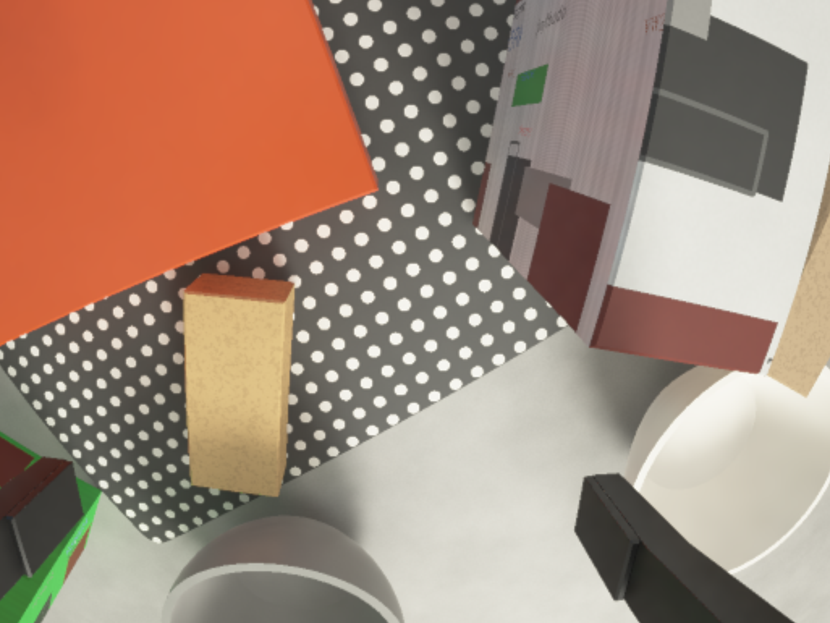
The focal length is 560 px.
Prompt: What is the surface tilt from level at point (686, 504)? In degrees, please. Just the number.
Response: 55

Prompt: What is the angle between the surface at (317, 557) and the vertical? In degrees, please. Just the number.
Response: 6

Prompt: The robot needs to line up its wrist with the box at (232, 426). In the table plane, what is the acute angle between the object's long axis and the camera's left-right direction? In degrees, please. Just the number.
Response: 83

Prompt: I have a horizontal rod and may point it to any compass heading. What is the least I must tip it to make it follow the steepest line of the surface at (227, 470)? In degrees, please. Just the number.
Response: 0

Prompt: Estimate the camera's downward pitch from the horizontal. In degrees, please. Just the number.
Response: 71

